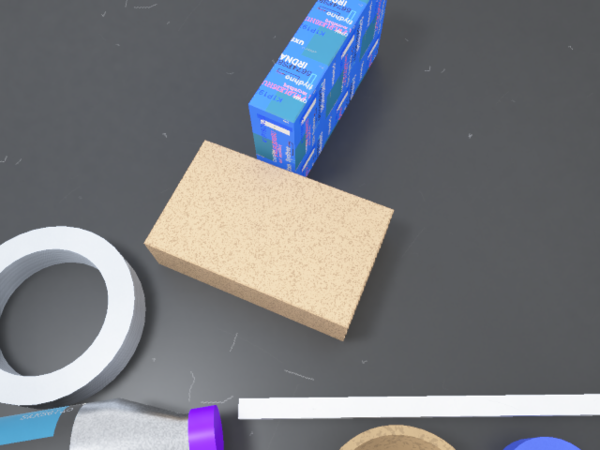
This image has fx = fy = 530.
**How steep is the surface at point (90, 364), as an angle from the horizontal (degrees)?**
0

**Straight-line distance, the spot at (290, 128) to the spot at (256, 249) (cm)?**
7

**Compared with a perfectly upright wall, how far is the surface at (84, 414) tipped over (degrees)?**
45

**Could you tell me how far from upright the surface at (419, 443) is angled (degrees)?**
21

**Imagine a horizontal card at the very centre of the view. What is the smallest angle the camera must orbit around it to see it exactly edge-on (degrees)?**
66

